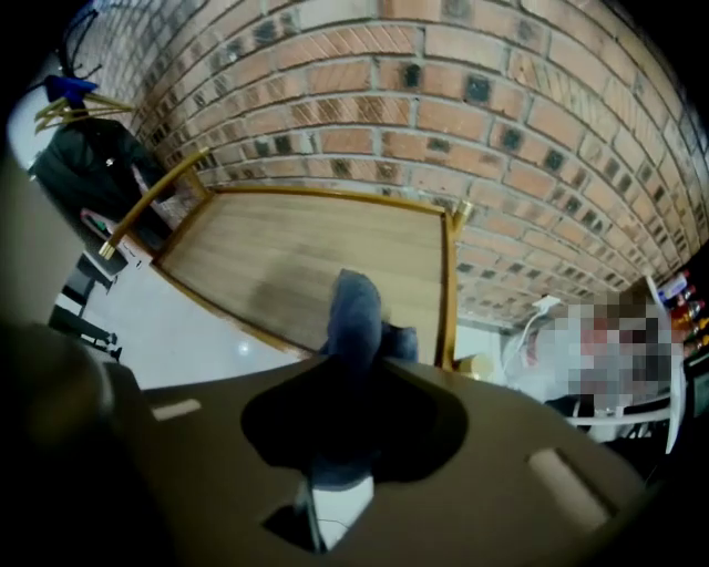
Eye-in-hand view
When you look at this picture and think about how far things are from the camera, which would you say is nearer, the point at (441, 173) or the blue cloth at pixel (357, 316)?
blue cloth at pixel (357, 316)
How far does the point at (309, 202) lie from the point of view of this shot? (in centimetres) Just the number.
31.0
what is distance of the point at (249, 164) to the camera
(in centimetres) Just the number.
35.9
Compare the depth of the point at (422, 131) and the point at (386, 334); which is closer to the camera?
point at (386, 334)
